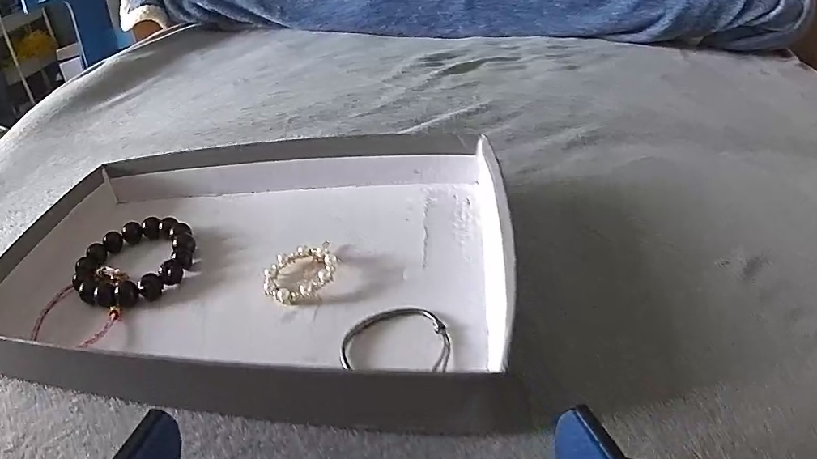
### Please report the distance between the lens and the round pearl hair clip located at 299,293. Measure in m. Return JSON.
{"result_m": 0.246}

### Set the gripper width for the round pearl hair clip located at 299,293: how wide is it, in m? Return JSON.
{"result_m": 0.041}

